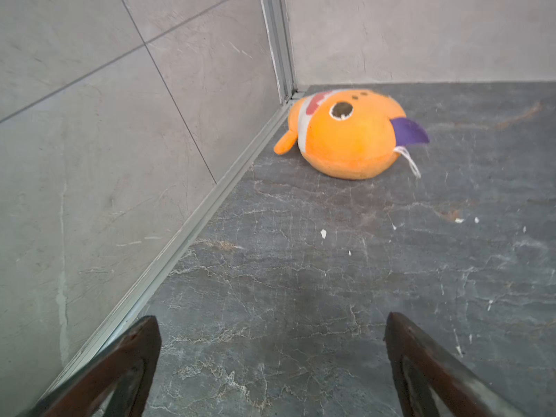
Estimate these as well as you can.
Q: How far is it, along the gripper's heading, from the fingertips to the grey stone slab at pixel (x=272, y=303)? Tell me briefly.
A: About 9.2 centimeters.
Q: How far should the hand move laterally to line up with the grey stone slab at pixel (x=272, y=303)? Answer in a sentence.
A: My estimate is 0.2 centimeters right.
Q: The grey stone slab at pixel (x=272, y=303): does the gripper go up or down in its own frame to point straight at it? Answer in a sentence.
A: You'd move down.
